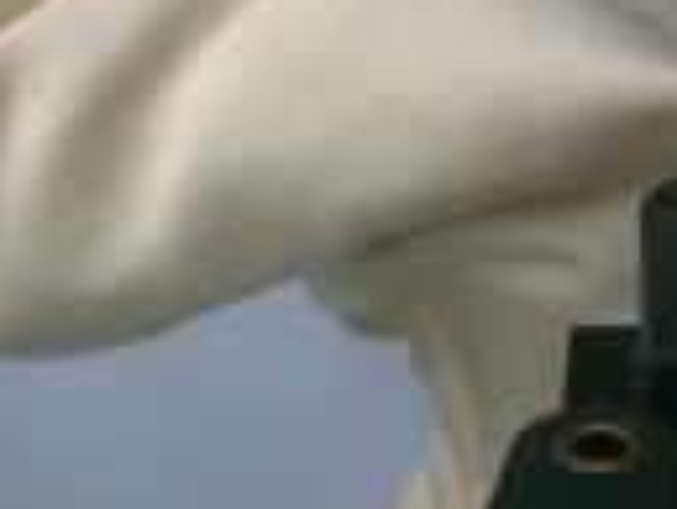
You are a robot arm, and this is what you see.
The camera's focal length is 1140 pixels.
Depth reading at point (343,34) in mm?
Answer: I'd estimate 104 mm.
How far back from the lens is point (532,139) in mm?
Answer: About 97 mm from the camera.
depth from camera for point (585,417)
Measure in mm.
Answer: I'd say 71 mm.
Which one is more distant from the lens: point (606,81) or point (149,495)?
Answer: Probably point (149,495).
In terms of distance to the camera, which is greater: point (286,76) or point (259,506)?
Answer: Point (259,506) is deeper.
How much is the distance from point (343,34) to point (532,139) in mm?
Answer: 20 mm or so.
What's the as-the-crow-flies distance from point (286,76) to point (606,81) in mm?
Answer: 28 mm
